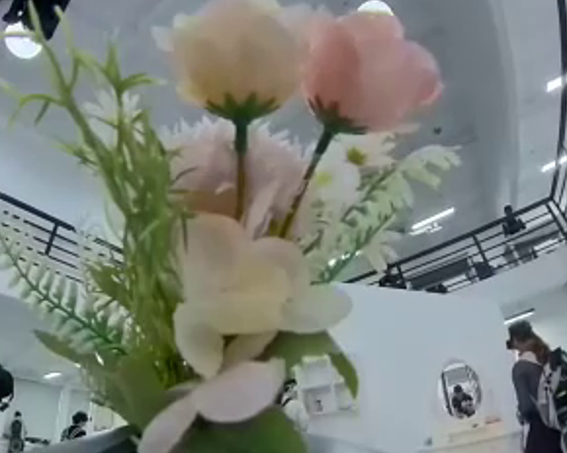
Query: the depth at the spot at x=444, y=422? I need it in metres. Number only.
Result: 2.531
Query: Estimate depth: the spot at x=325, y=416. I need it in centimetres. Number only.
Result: 295.0
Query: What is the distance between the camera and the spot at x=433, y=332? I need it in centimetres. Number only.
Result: 306.5
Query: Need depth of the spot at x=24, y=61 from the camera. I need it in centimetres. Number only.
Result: 277.5
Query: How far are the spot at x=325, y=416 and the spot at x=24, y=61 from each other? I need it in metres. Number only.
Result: 5.859
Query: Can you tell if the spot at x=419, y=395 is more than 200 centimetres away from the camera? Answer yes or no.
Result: yes
